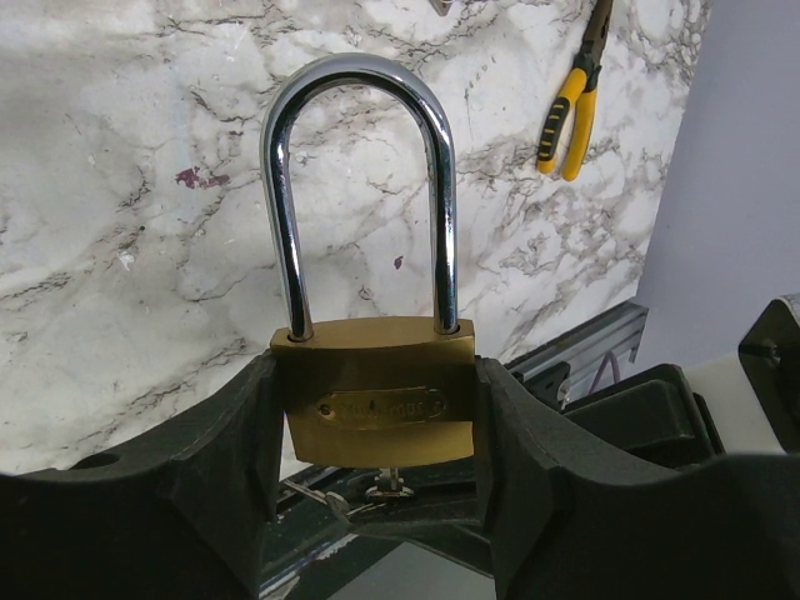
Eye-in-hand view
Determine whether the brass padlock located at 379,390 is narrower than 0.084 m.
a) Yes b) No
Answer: a)
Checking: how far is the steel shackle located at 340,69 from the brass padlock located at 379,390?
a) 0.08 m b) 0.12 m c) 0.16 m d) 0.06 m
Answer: a)
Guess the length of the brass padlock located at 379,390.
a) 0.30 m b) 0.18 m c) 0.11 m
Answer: c)
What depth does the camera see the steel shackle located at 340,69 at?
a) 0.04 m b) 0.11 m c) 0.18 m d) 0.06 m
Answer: b)
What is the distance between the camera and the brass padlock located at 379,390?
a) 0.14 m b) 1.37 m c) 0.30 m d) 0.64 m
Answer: a)
